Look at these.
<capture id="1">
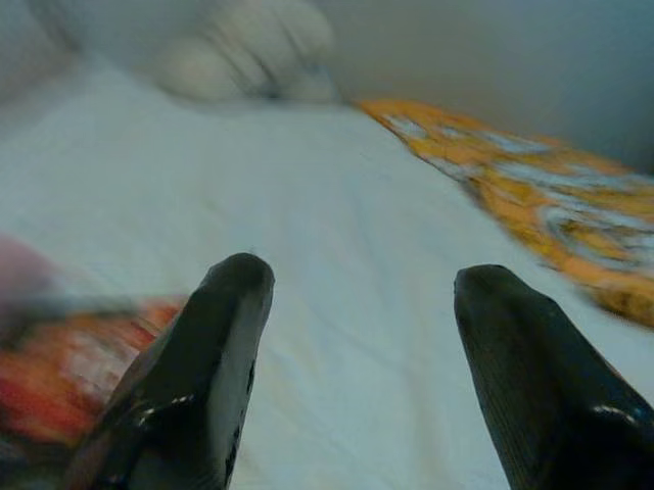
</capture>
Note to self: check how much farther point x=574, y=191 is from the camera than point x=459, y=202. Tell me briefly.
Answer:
Roughly 6.3 inches.
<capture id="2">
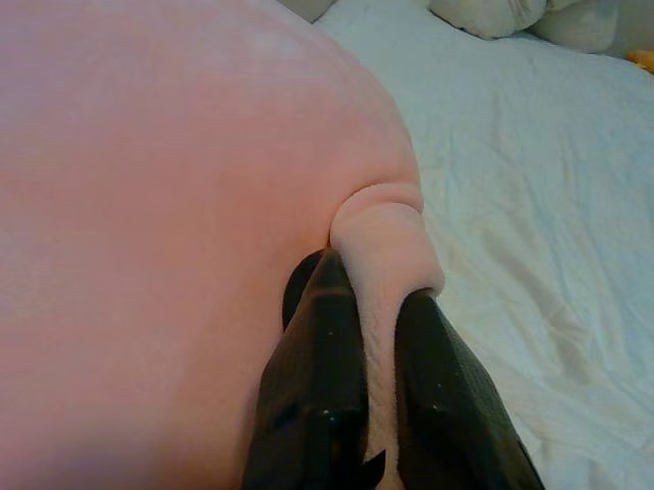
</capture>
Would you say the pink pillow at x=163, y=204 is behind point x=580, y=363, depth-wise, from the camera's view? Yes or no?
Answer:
no
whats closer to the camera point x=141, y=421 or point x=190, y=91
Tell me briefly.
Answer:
That's point x=141, y=421.
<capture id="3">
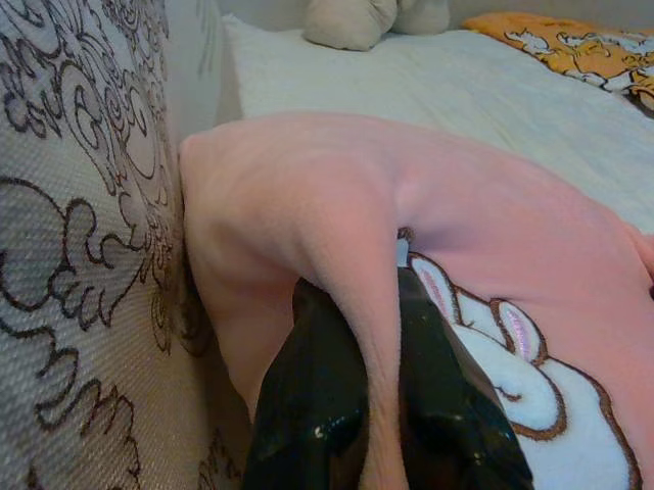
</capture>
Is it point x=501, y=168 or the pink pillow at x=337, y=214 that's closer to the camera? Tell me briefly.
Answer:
Going with the pink pillow at x=337, y=214.
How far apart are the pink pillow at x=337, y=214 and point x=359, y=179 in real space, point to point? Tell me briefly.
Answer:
0.8 inches
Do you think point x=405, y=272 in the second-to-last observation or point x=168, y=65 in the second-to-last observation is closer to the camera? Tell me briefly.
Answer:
That's point x=405, y=272 in the second-to-last observation.
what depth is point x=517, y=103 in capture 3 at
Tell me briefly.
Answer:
Maybe 30.6 inches.
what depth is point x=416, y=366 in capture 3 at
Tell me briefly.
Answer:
Point x=416, y=366 in capture 3 sits about 2.4 inches away.
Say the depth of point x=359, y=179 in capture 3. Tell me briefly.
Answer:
Somewhere near 3.6 inches.
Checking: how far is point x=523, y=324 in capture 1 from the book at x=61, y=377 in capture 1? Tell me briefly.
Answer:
Approximately 10.4 inches.
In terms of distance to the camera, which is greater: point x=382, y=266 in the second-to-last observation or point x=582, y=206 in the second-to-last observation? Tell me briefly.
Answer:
Point x=582, y=206 in the second-to-last observation is farther.
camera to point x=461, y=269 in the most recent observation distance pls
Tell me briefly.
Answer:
Roughly 4.8 inches from the viewpoint.
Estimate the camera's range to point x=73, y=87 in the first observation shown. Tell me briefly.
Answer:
31.6 inches or so.
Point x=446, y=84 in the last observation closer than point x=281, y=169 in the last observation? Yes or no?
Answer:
no
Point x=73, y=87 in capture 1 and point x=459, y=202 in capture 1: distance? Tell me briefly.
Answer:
~30.0 inches
